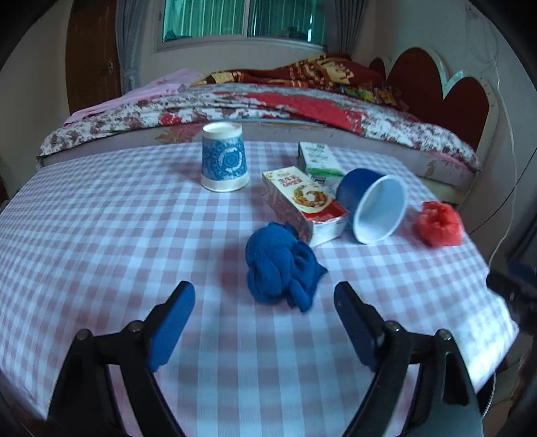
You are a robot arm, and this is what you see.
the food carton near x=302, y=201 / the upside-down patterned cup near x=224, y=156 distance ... 4.5 in
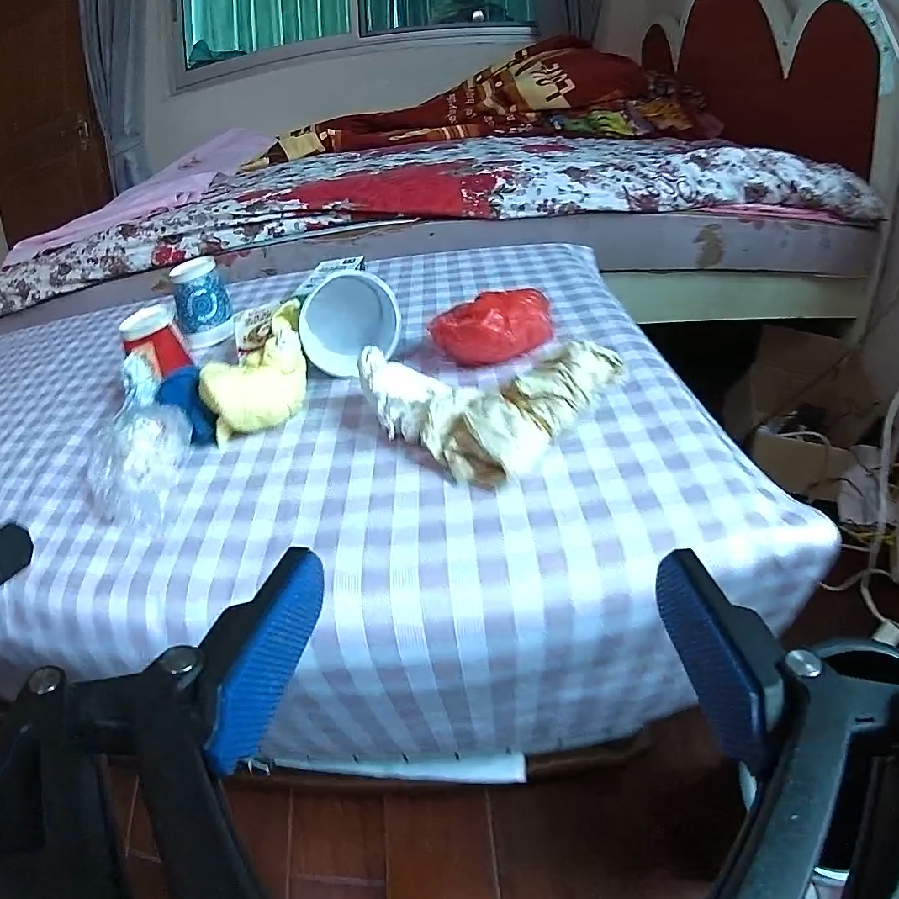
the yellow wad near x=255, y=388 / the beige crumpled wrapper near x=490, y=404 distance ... 6.6 in
